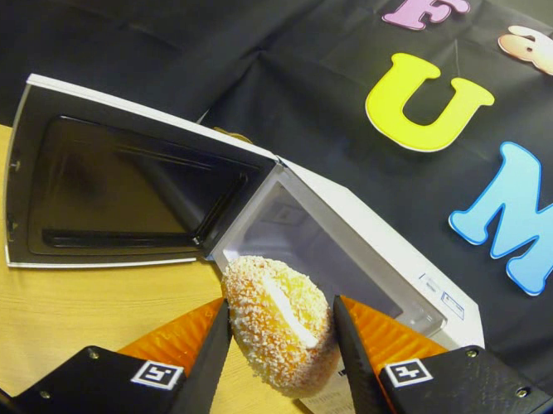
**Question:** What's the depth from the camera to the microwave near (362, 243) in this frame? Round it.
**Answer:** 0.25 meters

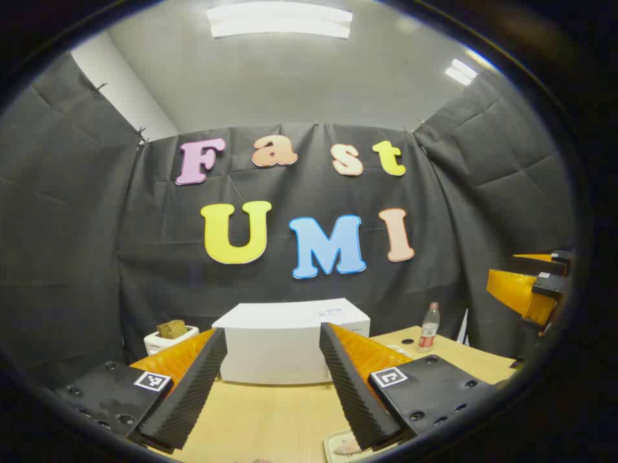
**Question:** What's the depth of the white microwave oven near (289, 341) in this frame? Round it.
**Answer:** 0.49 meters

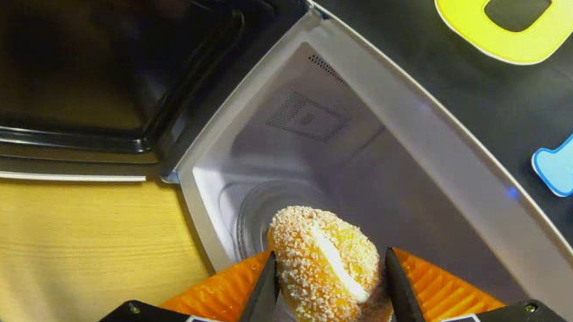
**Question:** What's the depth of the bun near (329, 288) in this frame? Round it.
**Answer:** 0.11 meters

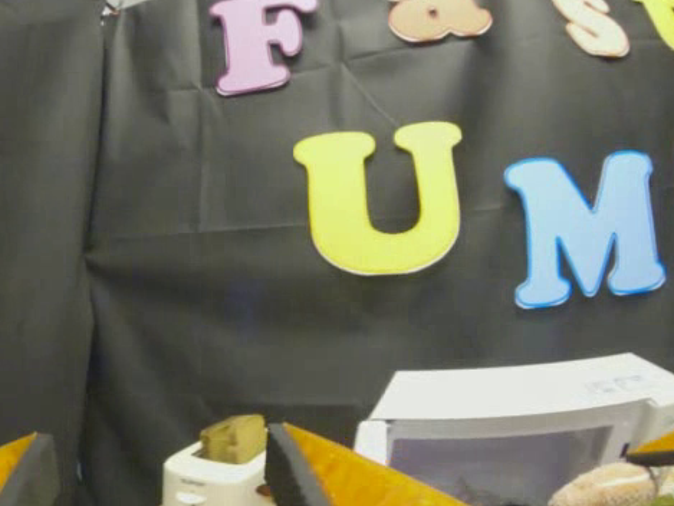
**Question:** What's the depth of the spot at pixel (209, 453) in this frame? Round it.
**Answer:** 0.59 meters

